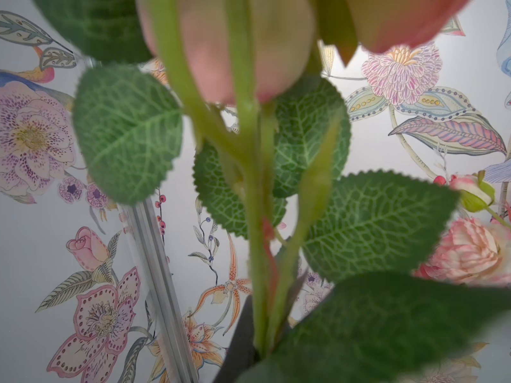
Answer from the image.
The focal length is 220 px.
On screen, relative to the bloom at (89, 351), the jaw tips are higher.
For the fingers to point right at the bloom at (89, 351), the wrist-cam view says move down.
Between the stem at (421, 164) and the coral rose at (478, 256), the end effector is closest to the coral rose.
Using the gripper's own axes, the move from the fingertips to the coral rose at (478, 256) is 7.0 inches right, 1.6 inches down and 2.8 inches forward.
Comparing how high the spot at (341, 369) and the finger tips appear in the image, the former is lower.
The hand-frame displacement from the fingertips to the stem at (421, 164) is 9.5 inches right, 1.2 inches down and 9.7 inches forward.
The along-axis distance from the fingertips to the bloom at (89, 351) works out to 5.0 inches.
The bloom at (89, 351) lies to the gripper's left.
